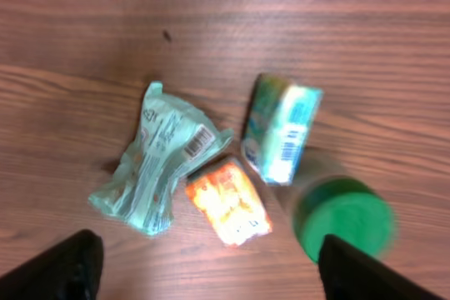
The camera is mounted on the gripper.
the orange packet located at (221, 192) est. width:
5.0 cm
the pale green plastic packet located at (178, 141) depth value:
21.5 cm
